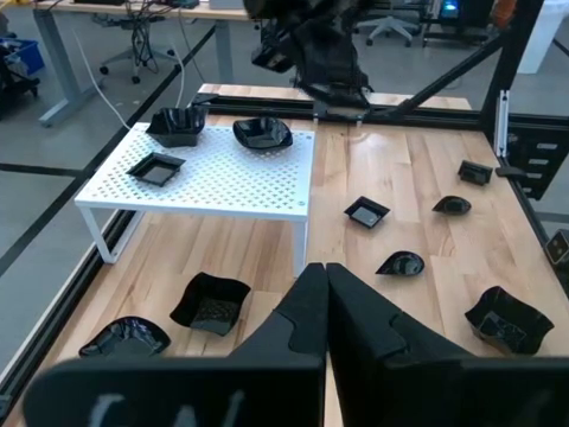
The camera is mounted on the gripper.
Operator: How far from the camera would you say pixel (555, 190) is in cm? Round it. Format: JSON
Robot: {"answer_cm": 216}
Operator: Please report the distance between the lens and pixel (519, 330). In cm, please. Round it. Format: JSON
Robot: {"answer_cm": 49}
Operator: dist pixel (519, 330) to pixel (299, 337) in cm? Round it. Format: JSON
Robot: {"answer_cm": 54}
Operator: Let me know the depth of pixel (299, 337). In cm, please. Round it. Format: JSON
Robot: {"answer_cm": 6}
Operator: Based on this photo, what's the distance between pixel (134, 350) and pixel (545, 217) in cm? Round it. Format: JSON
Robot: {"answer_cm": 218}
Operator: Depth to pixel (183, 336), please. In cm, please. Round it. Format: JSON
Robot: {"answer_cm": 52}
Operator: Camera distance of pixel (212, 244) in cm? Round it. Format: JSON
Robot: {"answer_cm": 65}
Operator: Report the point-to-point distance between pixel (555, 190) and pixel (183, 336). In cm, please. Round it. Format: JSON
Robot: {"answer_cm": 238}
